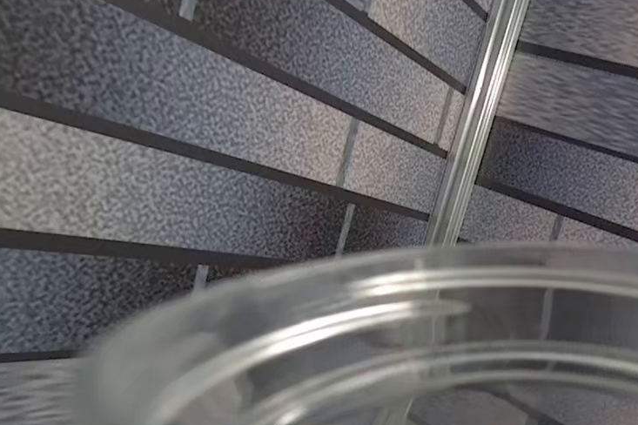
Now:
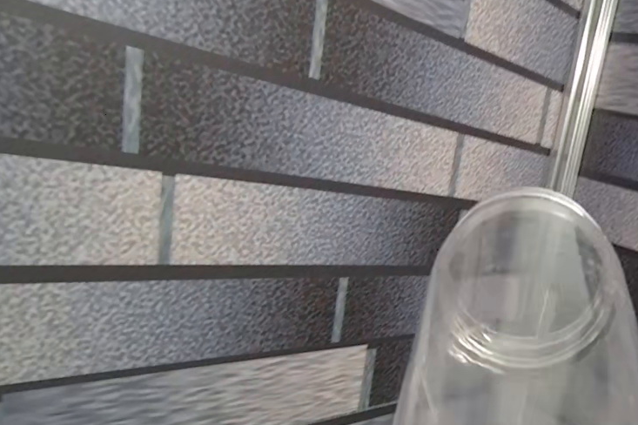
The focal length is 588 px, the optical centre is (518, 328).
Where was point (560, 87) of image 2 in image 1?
[463, 88]
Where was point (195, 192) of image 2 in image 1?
[6, 131]
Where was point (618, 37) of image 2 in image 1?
[525, 47]
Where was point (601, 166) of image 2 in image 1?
[501, 177]
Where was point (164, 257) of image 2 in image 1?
out of view
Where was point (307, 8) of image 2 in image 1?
out of view
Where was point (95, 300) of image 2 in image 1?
out of view
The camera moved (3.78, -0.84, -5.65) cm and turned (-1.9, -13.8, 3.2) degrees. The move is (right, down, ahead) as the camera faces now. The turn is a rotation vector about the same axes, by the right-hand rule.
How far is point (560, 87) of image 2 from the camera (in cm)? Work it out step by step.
Match in image 1: (463, 88)
Lens distortion: small, but non-square pixels can throw off triangulation
Estimated depth ≈ 83.4 cm
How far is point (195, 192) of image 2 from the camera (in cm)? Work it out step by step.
Match in image 1: (6, 131)
Lens distortion: small, but non-square pixels can throw off triangulation
Estimated depth ≈ 49.9 cm
